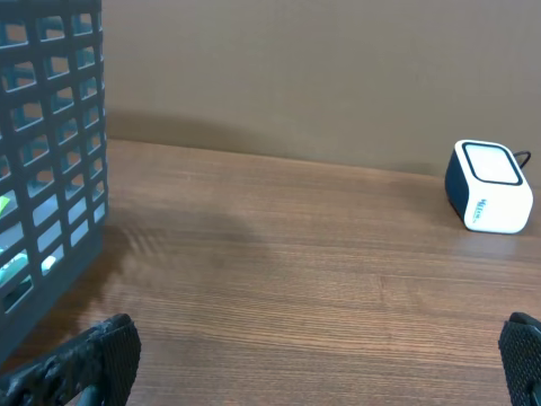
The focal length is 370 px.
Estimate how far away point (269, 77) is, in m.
0.569
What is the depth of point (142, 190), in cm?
48.0
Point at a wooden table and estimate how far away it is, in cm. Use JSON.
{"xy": [298, 271], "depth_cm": 37.8}
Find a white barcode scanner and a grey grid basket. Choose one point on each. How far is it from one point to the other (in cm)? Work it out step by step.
White barcode scanner: pixel (488, 185), depth ~ 47.5 cm
Grey grid basket: pixel (38, 169), depth ~ 24.3 cm
Difference across the image ~ 40.6 cm
Depth difference = 47.5 - 24.3 = 23.2 cm
Straight-line distance = sqrt(difference across the image**2 + depth difference**2) = sqrt(40.6**2 + 23.2**2) = 46.8 cm
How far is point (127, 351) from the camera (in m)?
0.090
